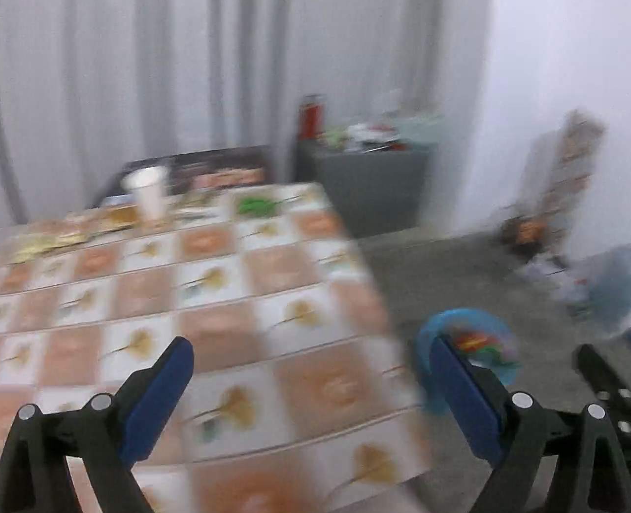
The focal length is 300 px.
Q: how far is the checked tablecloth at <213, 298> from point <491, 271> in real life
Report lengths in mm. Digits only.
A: 1264
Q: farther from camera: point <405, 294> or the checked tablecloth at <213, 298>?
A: point <405, 294>
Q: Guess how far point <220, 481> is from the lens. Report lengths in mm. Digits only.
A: 198
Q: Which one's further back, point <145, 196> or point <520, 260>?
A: point <520, 260>
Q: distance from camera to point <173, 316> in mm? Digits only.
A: 344
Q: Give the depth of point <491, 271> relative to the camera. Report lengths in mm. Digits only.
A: 1218
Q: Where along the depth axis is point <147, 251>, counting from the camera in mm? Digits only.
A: 445
